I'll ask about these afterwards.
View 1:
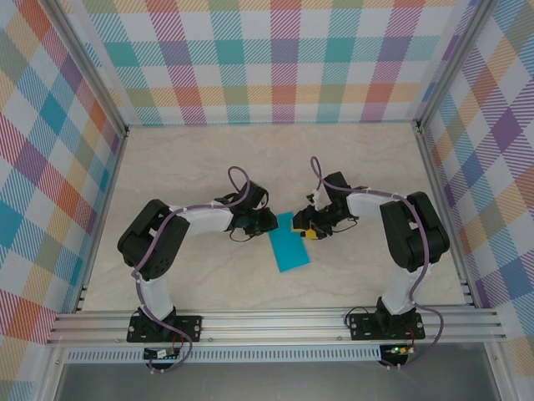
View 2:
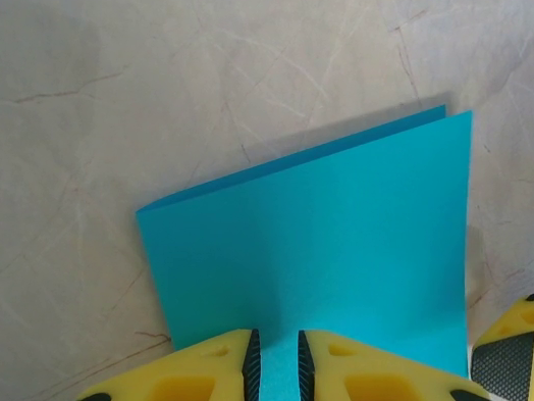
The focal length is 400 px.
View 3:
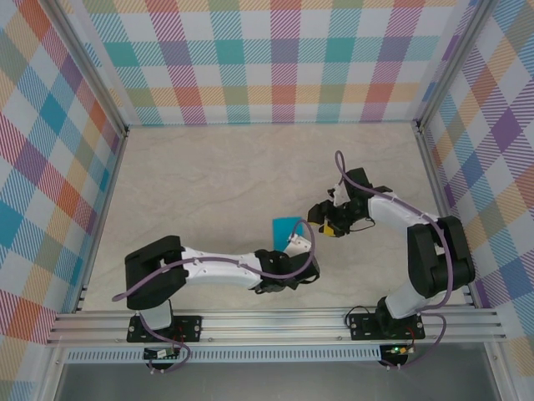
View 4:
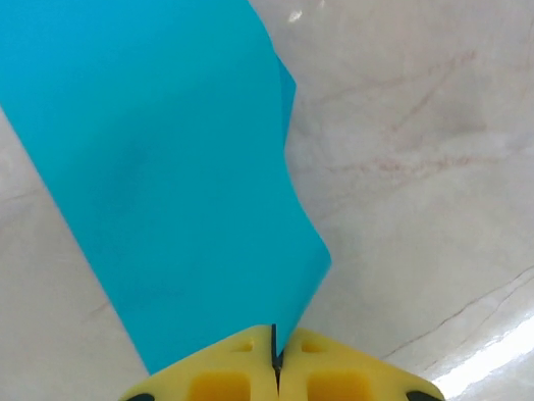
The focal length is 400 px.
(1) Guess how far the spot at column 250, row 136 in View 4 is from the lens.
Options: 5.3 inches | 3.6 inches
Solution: 5.3 inches
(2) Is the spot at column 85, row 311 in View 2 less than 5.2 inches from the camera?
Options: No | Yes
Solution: Yes
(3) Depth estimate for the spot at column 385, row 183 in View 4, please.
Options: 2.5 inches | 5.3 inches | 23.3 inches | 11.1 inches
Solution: 5.3 inches
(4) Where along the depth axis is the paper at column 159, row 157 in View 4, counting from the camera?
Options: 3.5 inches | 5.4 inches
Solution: 5.4 inches
